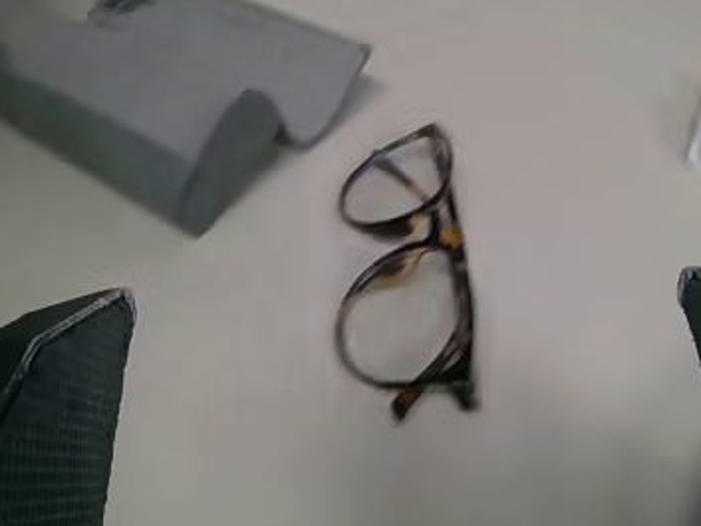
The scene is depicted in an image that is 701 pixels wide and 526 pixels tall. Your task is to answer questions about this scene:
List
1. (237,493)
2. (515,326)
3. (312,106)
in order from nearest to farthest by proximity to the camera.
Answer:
(237,493)
(515,326)
(312,106)

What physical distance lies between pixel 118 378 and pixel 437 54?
315 millimetres

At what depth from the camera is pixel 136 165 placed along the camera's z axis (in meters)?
0.280

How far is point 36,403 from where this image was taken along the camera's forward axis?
0.072 meters

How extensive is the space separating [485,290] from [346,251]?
2.01 inches

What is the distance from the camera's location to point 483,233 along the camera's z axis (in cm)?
29.5

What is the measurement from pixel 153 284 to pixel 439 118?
148 mm

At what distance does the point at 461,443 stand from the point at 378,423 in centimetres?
2.5

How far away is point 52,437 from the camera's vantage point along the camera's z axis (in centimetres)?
7.4

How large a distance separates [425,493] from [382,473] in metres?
0.013

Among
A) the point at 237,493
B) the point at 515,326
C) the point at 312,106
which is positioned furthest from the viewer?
the point at 312,106

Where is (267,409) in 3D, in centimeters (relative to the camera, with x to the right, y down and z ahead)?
(-2.5, 4.4, 23.5)

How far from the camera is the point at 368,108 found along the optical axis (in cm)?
34.7

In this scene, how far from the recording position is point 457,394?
243mm

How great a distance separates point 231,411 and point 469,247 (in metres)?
0.109

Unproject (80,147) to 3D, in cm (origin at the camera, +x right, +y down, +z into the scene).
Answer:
(-10.3, -4.4, 29.7)

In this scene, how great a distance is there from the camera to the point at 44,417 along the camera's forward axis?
7.3 cm

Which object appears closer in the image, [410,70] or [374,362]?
[374,362]

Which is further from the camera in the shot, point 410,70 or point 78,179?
point 410,70

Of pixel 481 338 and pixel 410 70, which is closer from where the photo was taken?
pixel 481 338

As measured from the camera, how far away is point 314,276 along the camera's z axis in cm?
27.5

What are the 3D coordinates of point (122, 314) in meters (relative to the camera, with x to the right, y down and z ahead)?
(-0.028, 0.006, 0.096)

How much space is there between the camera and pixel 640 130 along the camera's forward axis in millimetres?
348
